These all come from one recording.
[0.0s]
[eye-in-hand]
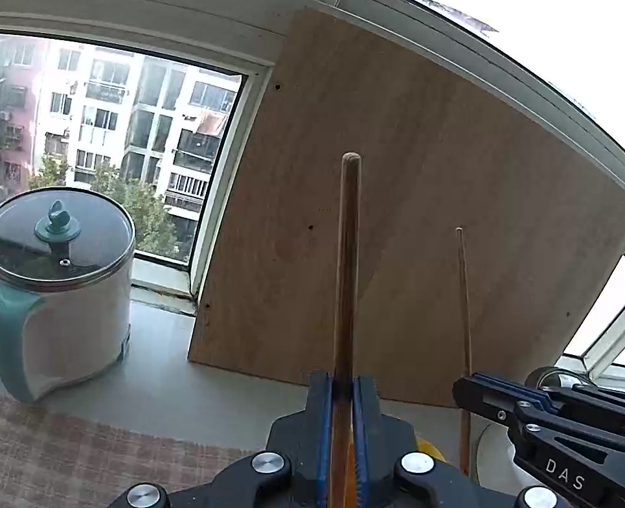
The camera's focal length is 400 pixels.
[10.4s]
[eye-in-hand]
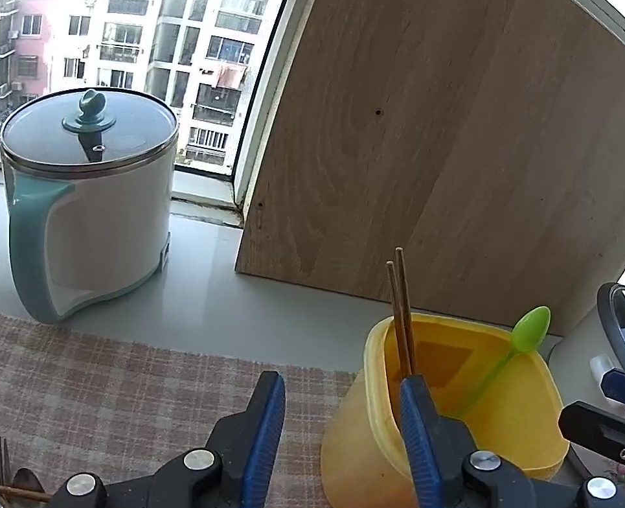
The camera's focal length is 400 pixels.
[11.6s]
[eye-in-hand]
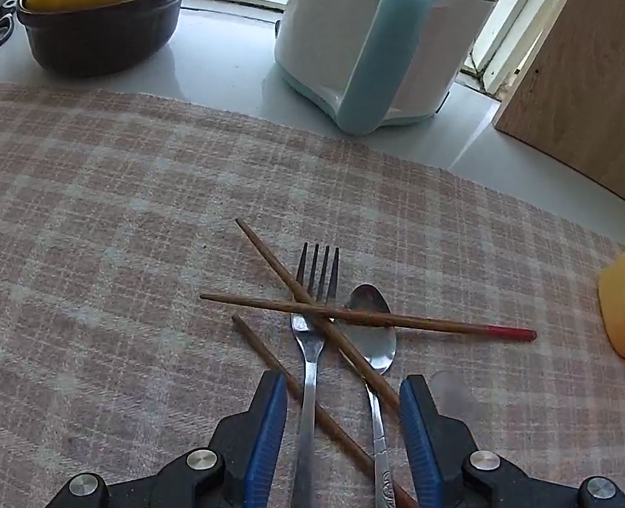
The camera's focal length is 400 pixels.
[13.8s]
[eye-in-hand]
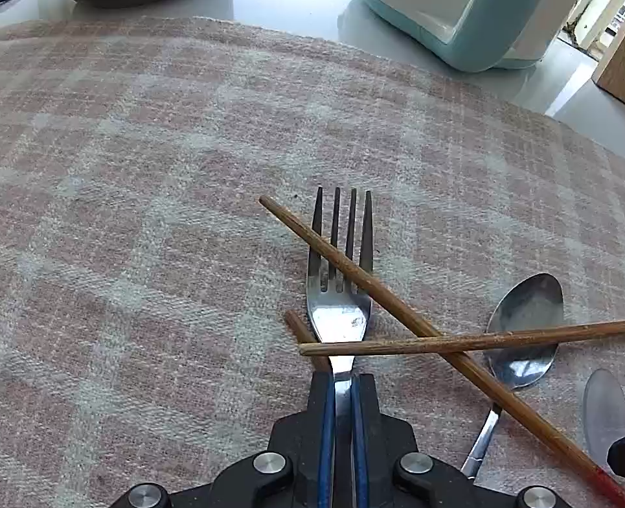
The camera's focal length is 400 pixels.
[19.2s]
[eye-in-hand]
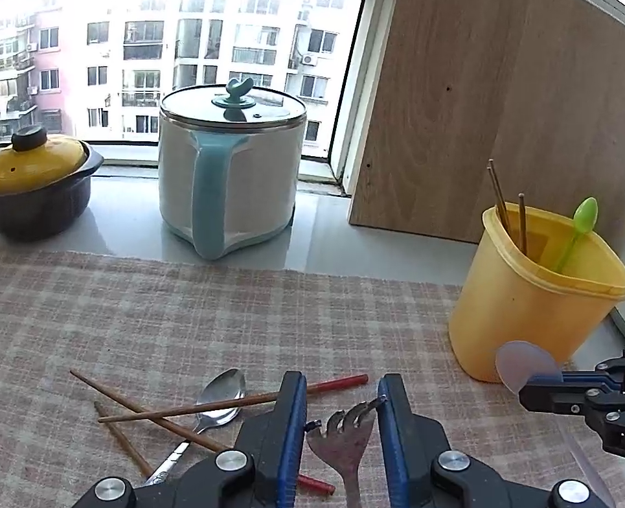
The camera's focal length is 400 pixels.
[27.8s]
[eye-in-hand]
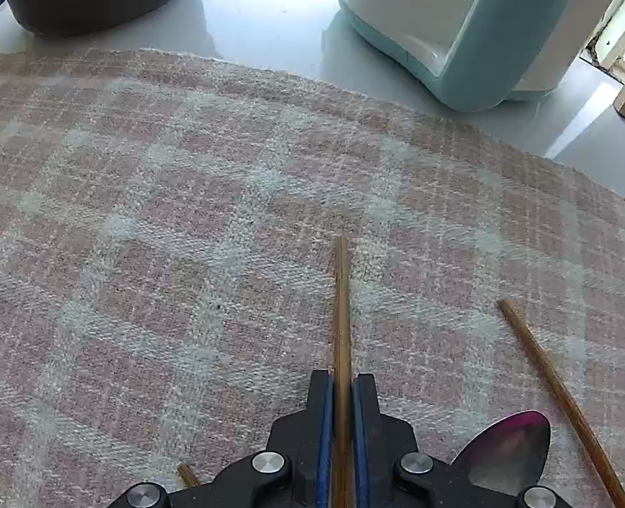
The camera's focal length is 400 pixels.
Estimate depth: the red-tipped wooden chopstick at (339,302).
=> 0.14 m
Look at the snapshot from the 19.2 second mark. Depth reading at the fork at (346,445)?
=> 0.11 m
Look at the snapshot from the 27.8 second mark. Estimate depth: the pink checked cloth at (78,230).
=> 0.14 m
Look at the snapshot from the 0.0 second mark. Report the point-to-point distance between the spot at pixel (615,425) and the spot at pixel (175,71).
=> 0.51 m
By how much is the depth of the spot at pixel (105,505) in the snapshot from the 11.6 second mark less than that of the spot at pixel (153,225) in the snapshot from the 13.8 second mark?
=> 0.09 m
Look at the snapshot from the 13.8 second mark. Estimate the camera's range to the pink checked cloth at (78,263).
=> 0.14 m
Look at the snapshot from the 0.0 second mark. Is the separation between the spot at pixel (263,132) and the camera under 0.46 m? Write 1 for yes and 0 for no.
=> 1
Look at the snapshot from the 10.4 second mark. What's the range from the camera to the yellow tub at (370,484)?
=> 0.21 m
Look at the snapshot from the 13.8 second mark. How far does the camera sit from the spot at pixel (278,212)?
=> 0.16 m
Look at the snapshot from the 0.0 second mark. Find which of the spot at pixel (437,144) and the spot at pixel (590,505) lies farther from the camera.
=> the spot at pixel (437,144)
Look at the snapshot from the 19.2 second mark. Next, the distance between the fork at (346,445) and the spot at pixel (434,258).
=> 0.42 m
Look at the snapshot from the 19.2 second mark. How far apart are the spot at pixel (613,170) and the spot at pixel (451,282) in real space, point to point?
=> 0.35 m
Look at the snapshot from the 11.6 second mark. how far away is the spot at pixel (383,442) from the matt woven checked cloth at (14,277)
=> 0.23 m
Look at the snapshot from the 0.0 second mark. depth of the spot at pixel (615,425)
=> 0.14 m
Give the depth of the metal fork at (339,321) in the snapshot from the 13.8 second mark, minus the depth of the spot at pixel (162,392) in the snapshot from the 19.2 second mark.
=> -0.15 m
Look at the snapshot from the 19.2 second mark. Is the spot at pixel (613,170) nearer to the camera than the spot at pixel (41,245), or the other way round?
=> the spot at pixel (41,245)
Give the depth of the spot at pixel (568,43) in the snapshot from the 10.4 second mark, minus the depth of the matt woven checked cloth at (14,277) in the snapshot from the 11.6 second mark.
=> 0.13 m
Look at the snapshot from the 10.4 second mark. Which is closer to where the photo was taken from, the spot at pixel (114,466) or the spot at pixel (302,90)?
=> the spot at pixel (114,466)
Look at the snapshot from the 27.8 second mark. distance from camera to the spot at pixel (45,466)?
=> 0.10 m
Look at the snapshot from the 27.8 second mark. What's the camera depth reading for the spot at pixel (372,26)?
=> 0.20 m
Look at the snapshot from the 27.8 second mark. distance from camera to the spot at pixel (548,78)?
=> 0.19 m
